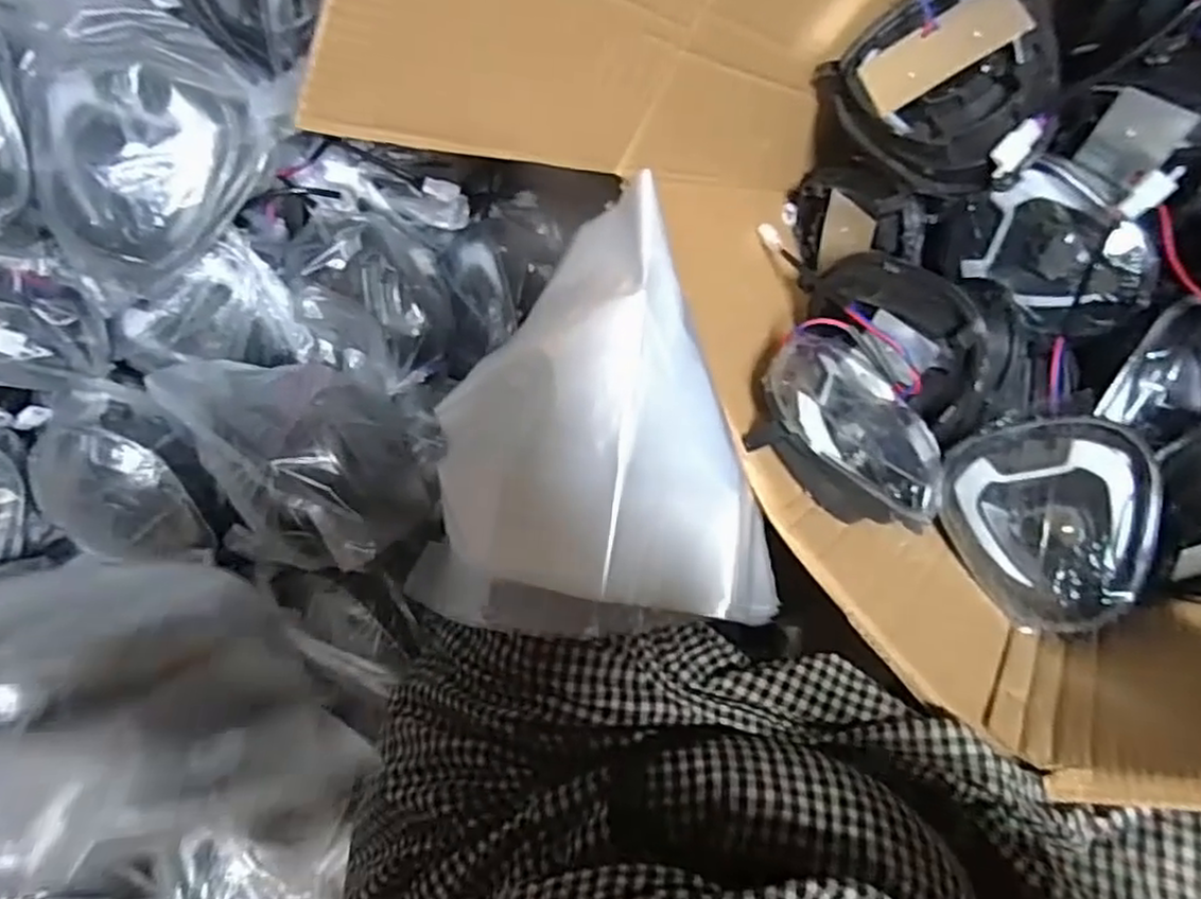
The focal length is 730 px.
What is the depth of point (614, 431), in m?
0.398
